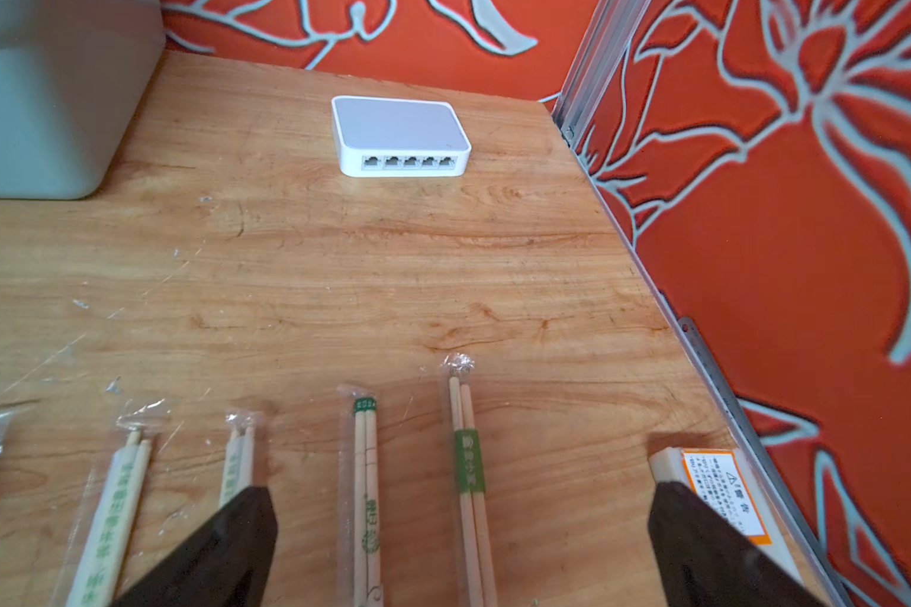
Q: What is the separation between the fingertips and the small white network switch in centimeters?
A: ~27 centimeters
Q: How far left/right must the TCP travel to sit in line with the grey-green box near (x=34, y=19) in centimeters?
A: Left 18 centimeters
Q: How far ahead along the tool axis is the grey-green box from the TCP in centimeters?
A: ~13 centimeters
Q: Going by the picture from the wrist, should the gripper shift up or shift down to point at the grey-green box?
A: Up
